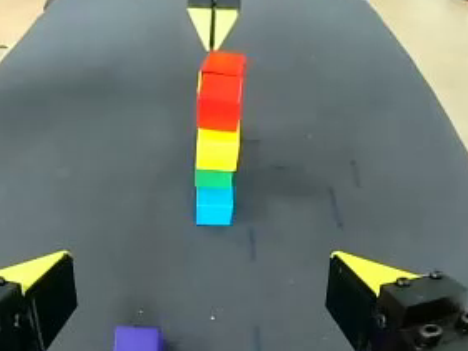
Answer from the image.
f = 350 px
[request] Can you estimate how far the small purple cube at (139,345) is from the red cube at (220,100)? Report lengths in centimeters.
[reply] approximately 17.6 cm
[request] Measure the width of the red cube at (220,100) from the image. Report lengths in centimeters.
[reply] approximately 3.0 cm
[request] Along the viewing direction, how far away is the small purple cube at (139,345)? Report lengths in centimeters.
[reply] approximately 19.8 cm
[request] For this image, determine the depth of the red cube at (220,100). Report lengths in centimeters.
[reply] approximately 24.3 cm
